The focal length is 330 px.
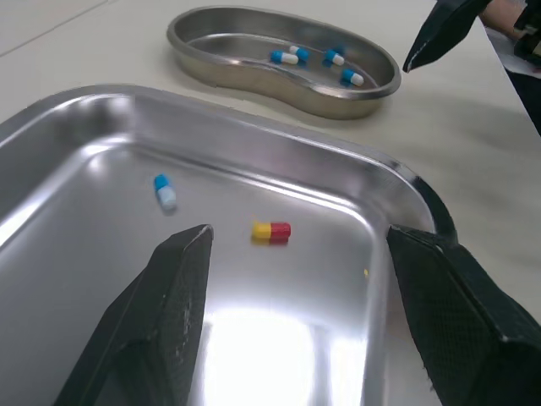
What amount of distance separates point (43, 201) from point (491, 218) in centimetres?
23.2

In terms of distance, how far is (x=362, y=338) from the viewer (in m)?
0.131

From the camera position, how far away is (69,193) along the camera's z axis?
0.531 ft

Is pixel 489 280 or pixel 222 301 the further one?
pixel 222 301

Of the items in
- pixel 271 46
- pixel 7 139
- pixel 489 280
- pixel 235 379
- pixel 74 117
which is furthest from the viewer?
pixel 271 46

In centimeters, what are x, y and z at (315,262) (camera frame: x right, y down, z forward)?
(1.9, 2.8, 15.3)

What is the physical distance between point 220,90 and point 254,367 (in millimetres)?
181

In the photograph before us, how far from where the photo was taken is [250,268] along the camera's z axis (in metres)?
0.147

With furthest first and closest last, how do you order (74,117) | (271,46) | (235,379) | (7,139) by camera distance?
(271,46)
(74,117)
(7,139)
(235,379)

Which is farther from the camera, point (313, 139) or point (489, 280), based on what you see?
point (313, 139)

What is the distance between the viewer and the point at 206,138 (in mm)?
186

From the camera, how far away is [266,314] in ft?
0.440

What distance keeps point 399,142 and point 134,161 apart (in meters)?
0.165

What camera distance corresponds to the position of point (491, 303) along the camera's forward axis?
61 mm

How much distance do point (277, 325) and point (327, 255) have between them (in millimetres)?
42

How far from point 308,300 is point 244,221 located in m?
0.050

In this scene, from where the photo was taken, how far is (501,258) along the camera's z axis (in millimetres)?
167

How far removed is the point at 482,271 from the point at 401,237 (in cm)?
2.5

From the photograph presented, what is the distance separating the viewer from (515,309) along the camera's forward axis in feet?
0.199

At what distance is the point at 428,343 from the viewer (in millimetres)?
74

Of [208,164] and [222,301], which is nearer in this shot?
[222,301]

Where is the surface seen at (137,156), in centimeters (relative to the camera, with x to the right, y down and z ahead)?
(-7.6, -2.6, 18.5)

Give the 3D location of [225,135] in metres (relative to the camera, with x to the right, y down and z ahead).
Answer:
(-0.027, -0.037, 0.184)
